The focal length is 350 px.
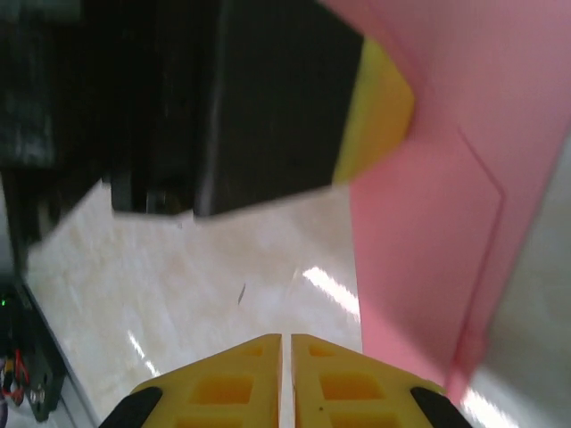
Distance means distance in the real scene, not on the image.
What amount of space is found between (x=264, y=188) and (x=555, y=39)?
8.5cm

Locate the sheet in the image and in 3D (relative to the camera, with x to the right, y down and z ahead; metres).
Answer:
(437,232), at (0.047, 0.004, 0.109)

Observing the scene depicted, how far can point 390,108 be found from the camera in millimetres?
89

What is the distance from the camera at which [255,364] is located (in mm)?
73

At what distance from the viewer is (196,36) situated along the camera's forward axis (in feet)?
0.220

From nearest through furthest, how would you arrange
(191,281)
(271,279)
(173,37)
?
(173,37) < (271,279) < (191,281)

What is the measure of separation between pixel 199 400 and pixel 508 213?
0.301 feet

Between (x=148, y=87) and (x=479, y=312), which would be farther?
(x=479, y=312)

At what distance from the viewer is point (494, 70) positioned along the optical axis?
9.8 cm

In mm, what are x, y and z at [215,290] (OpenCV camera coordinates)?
(-34, 35, 170)

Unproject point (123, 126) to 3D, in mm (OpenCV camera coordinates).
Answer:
(-33, -19, 72)

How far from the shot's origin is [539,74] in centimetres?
9.2

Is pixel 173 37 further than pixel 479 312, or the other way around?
pixel 479 312

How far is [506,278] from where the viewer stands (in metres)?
0.098

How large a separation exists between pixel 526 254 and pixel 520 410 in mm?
44

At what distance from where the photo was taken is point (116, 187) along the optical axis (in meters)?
0.080

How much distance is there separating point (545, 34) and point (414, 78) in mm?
34

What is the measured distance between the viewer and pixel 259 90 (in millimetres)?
69
